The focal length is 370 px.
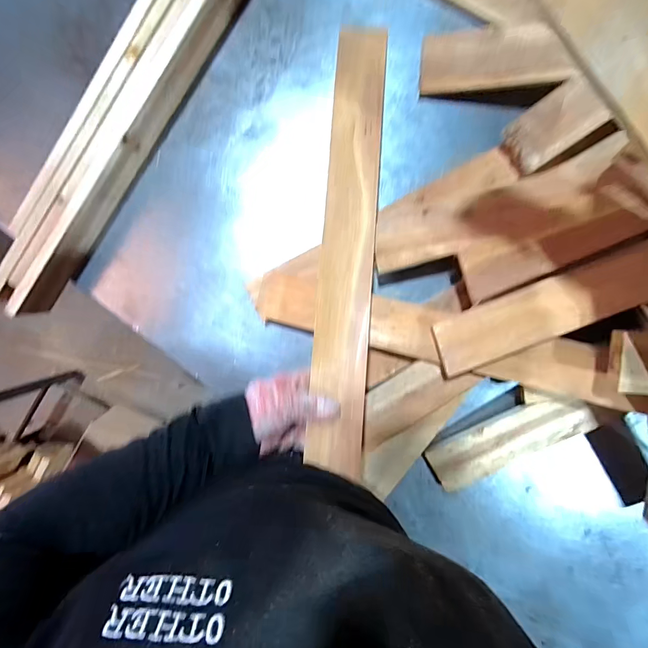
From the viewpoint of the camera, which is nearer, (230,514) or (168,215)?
(230,514)

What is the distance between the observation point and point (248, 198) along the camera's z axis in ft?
1.606

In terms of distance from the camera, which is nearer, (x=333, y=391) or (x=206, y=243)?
(x=333, y=391)

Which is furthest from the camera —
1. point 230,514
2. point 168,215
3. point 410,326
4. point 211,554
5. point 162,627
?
point 168,215

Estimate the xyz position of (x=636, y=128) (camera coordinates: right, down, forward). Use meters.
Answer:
(0.185, -0.116, 0.221)

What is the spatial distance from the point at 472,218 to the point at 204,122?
357mm

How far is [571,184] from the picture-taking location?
1.325 feet

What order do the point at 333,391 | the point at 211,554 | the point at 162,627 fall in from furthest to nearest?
the point at 333,391, the point at 211,554, the point at 162,627

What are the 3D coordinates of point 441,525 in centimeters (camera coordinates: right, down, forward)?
(15.9, 27.3, 50.4)

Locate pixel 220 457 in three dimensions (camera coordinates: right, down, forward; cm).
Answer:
(-10.2, 13.0, 36.6)

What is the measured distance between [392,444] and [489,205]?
310mm

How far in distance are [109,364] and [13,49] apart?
976 millimetres

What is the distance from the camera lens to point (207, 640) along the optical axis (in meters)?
0.134

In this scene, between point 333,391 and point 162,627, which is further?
point 333,391

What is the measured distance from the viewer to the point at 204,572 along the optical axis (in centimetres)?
15.7

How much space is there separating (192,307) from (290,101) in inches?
11.65

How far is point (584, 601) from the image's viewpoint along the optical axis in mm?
501

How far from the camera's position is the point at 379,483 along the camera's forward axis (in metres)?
0.485

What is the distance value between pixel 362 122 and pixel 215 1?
21.6cm

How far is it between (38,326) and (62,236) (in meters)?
1.163

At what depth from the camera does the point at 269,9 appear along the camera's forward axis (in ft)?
1.519

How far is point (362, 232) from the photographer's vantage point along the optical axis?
419mm

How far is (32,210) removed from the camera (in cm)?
44.1
